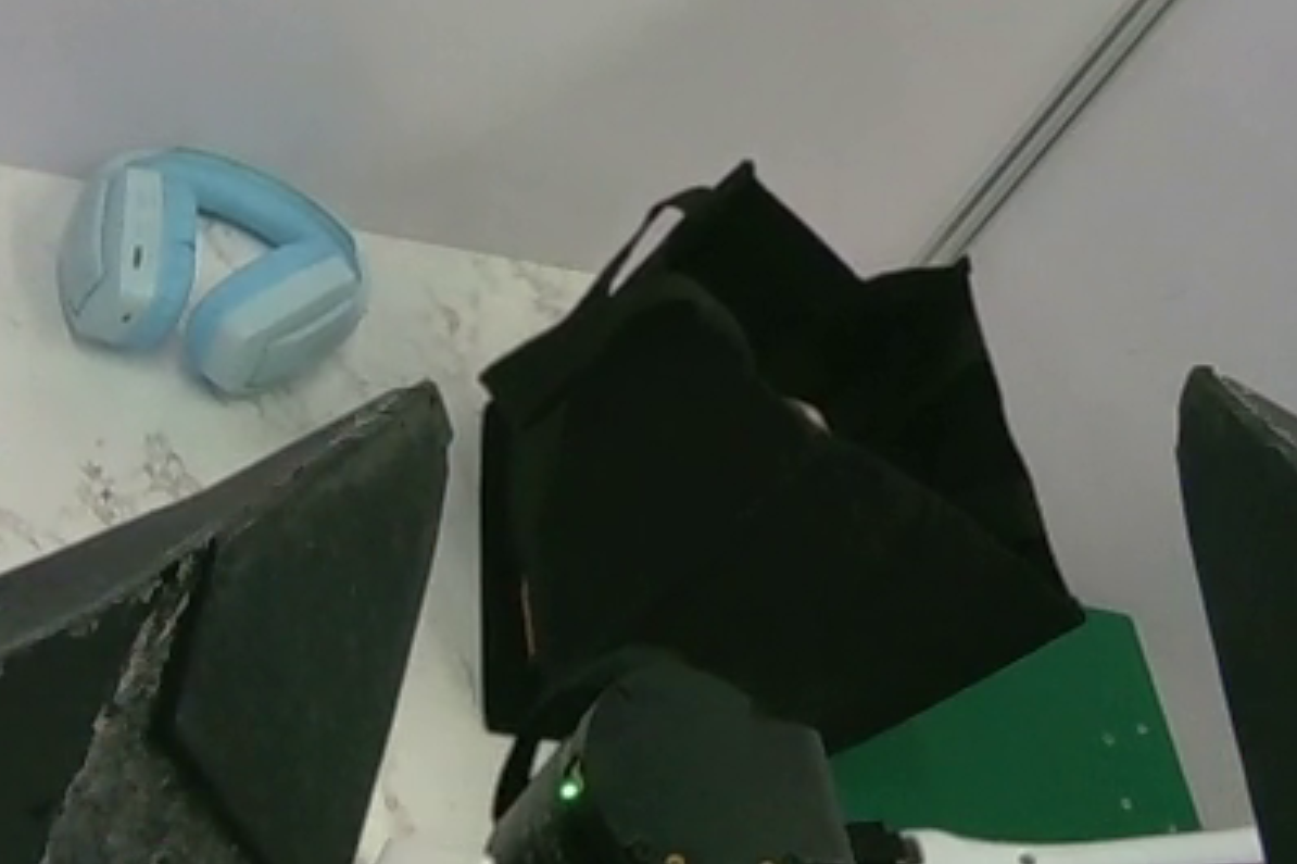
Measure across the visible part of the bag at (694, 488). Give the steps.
Physical size ≈ 34.3 cm
Edge pixels: (485, 559), (994, 387)
Apparent size = √((994 − 485)² + (559 − 387)²) = 537 px
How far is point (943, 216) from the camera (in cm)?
128.7
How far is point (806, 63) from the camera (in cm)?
106.0
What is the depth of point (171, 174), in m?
0.77
